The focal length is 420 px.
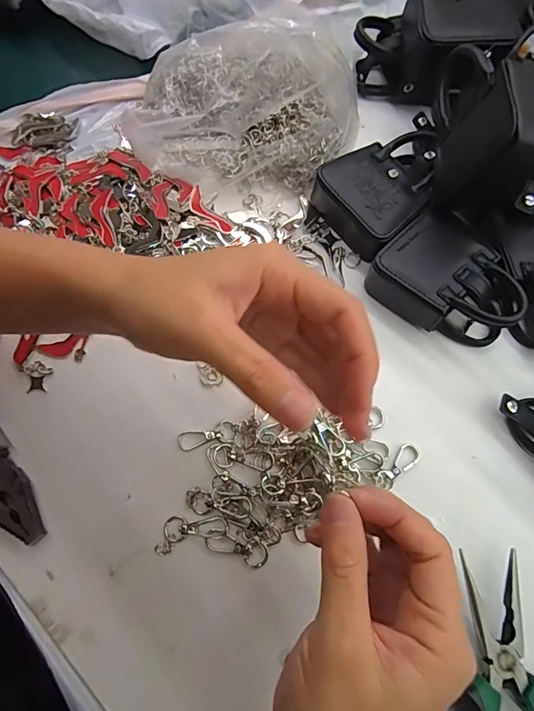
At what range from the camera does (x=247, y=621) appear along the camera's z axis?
256 mm

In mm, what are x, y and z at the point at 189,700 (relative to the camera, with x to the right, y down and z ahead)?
(-44, 197, 242)

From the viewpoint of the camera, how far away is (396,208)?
30.6cm

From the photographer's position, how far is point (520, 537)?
0.894ft

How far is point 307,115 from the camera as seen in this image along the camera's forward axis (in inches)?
13.74

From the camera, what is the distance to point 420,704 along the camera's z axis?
159 millimetres

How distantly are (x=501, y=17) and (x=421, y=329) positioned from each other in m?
0.240

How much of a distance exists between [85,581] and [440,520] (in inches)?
8.91

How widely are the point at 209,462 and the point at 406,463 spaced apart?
131mm

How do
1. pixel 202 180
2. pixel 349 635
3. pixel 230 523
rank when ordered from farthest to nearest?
pixel 202 180, pixel 230 523, pixel 349 635

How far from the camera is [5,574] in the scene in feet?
0.842

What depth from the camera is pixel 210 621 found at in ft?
0.845

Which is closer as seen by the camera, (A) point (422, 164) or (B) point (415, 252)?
(B) point (415, 252)

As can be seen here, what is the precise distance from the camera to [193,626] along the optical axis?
0.257 metres

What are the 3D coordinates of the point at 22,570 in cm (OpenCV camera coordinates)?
(-14.9, 13.1, 25.8)

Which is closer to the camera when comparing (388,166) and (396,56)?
(388,166)

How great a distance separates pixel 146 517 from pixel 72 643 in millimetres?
78

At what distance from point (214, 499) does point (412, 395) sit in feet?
0.508

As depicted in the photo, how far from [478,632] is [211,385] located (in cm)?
21.9

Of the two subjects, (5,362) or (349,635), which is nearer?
(349,635)

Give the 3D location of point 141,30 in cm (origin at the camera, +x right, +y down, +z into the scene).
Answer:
(-10.7, -27.7, 35.8)

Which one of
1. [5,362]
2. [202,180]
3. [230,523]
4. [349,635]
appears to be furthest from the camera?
[202,180]

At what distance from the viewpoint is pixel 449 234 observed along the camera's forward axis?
0.302 meters
